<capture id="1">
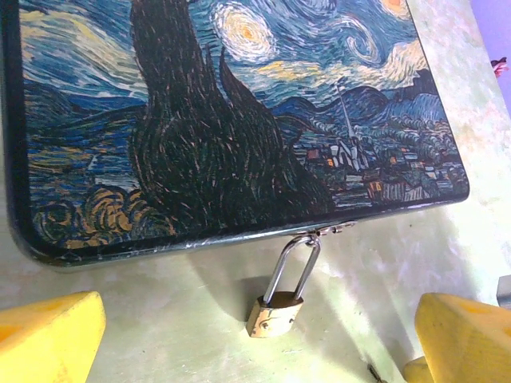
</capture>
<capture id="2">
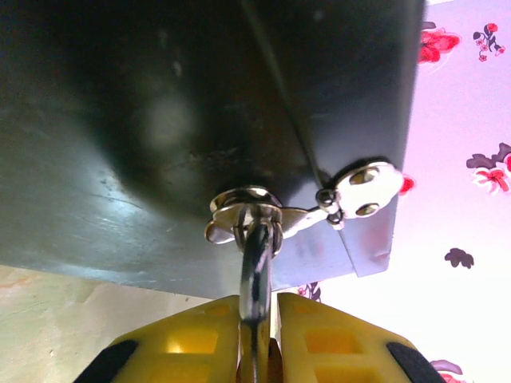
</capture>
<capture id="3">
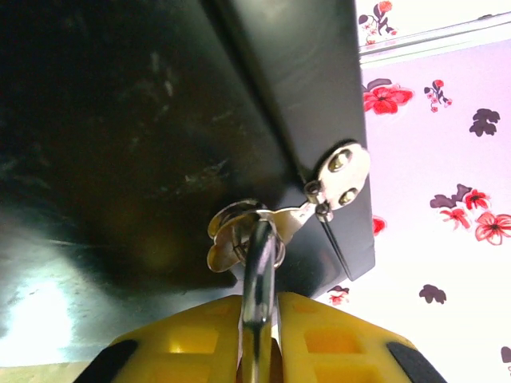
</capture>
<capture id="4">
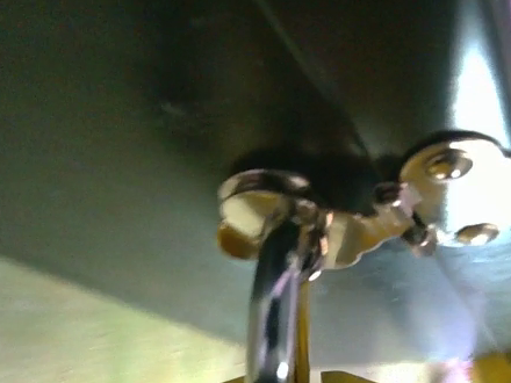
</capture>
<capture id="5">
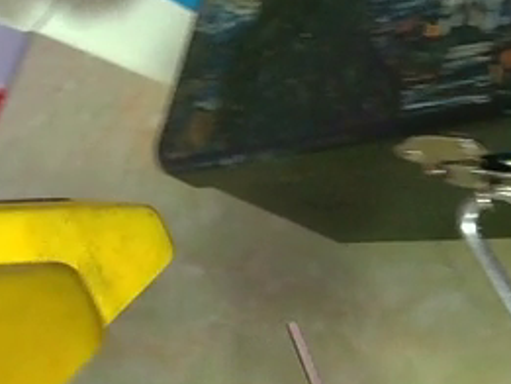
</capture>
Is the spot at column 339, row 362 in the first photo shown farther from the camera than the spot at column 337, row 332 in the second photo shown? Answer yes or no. Yes
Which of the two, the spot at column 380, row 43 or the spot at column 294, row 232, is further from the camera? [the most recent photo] spot at column 294, row 232
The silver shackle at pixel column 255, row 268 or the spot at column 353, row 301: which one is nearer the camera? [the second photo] silver shackle at pixel column 255, row 268
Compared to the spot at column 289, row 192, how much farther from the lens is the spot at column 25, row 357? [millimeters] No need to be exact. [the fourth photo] 57
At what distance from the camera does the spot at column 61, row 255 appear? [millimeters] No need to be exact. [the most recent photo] 198
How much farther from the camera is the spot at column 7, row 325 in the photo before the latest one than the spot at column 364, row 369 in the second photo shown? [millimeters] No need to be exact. 57
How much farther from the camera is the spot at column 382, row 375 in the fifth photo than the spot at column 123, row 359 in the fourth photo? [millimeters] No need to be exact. 129
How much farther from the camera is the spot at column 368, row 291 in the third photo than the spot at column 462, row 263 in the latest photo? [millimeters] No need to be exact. 332
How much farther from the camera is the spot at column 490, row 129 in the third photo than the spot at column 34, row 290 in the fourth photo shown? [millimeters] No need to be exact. 464
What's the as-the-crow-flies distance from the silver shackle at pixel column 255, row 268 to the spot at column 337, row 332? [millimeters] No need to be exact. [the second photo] 27
